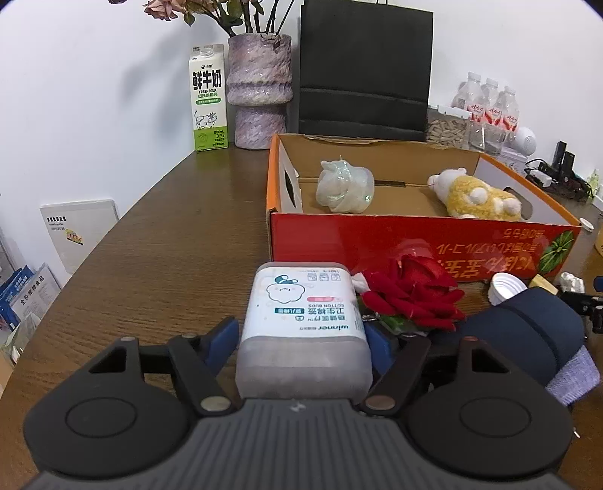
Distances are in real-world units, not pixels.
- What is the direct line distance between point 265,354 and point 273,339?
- around 0.7 cm
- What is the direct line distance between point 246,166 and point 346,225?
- around 33.1 cm
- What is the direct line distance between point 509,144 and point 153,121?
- around 91.1 cm
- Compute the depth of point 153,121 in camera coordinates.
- around 59.3 cm
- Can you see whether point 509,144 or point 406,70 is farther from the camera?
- point 509,144
